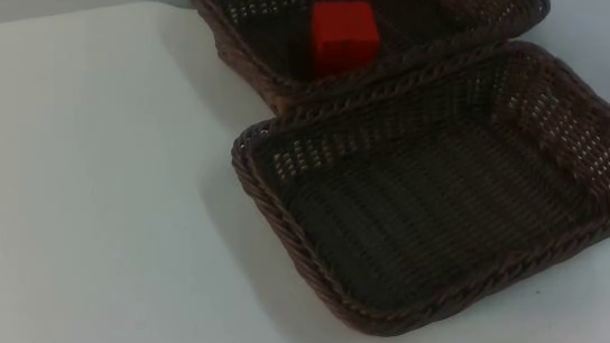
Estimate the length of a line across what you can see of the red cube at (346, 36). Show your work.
Actual size ≈ 5.5 cm
Endpoints: (313, 39), (379, 35)
Size in the image = sqrt((379 - 313)^2 + (39 - 35)^2) = 66 px
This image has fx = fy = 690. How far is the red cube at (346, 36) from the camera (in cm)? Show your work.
Distance = focal length * actual size / size in the image = 690 * 5.5 / 66 = 57.5 cm
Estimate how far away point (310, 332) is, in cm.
47.7
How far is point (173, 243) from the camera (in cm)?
51.8
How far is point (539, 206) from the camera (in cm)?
53.8
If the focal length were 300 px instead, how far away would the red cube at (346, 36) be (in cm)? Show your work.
Distance = focal length * actual size / size in the image = 300 * 5.5 / 66 = 25.0 cm
